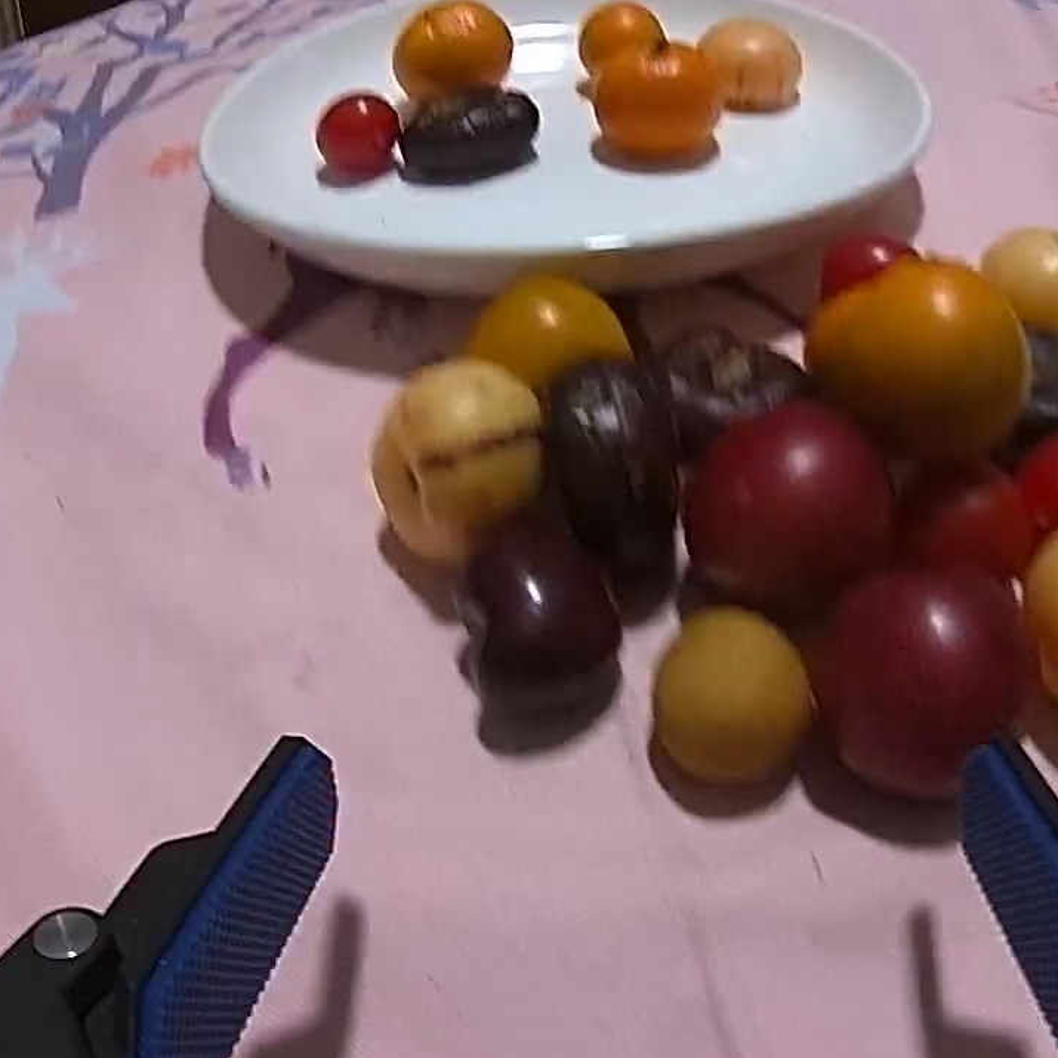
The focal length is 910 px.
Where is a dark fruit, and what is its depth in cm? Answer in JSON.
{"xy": [604, 422], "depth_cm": 16.5}
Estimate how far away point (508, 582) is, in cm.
15.5
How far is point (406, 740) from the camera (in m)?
0.160
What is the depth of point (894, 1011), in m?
0.121
